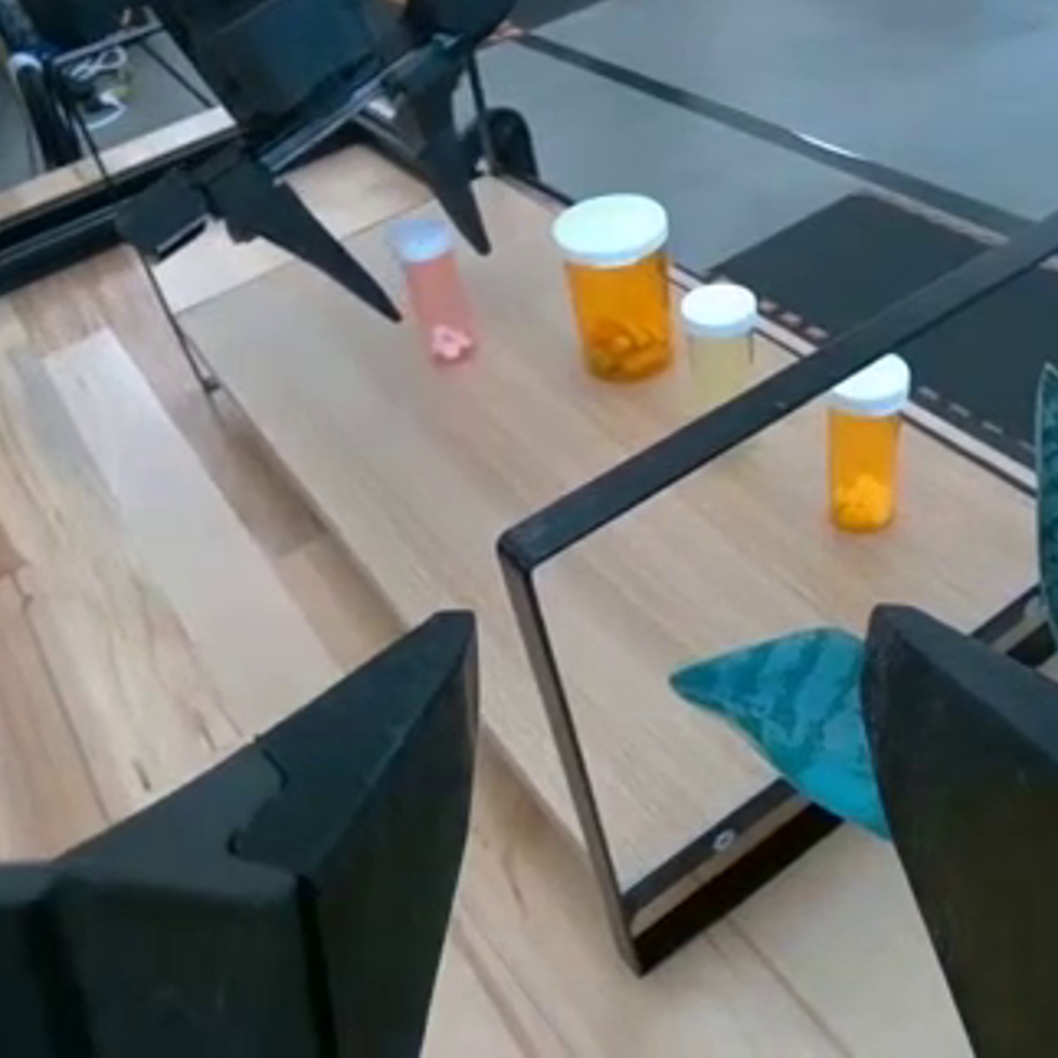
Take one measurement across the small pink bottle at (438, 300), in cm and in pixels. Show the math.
Actual span ≈ 6.5 cm
Endpoints: (416, 221), (456, 362)
Span in pixels = √((456 − 416)² + (362 − 221)²) = 147 px
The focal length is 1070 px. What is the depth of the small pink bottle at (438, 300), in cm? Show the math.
Distance = focal length × actual span / span in pixels = 1070 × 6.5 / 147 = 47.3 cm
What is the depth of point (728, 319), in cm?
38.0
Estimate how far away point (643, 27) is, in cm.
332.4
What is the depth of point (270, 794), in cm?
6.6
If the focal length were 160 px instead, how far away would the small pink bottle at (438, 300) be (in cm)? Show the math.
Distance = focal length × actual span / span in pixels = 160 × 6.5 / 147 = 7.1 cm
